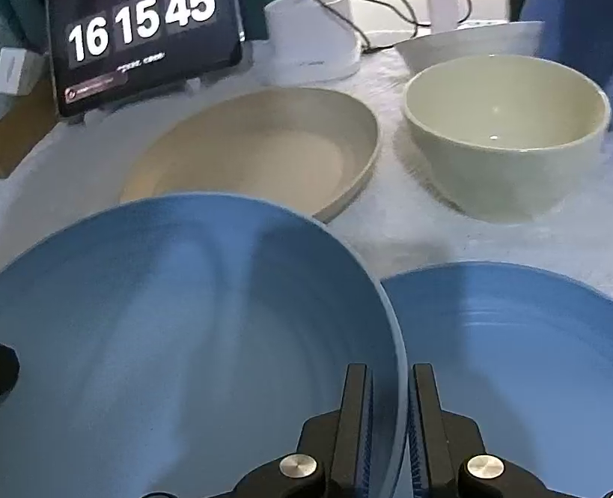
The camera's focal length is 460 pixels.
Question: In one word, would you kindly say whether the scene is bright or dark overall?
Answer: Bright

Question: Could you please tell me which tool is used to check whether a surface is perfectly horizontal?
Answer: A spirit level

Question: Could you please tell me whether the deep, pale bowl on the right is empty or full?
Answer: It looks empty

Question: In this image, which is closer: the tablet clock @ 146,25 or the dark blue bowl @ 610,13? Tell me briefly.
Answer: Going with the dark blue bowl.

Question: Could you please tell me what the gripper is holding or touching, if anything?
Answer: The gripper has the rim of a blue plate between its jaws.

